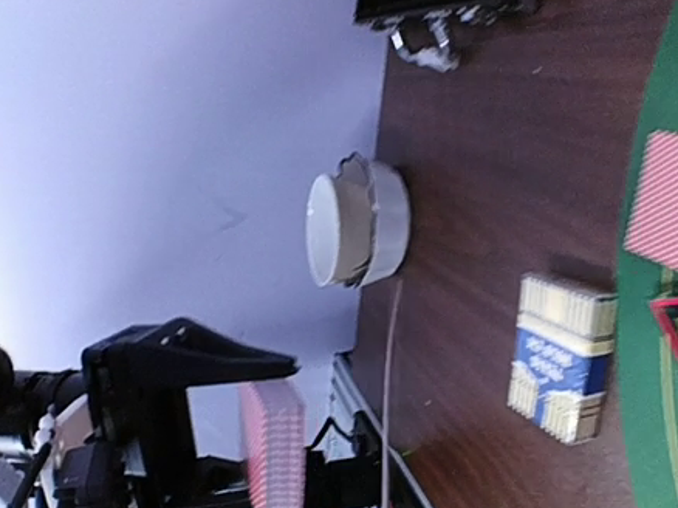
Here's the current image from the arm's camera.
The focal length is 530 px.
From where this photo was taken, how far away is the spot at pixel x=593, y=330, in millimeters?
roughly 260 mm
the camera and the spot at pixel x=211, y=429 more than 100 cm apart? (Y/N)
N
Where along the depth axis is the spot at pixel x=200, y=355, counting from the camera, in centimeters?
roughly 23.9 cm
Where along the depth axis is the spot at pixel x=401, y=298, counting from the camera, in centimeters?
roughly 54.2 cm
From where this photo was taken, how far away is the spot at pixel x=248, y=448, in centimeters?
roughly 25.4 cm
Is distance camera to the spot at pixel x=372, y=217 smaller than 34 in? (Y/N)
Y
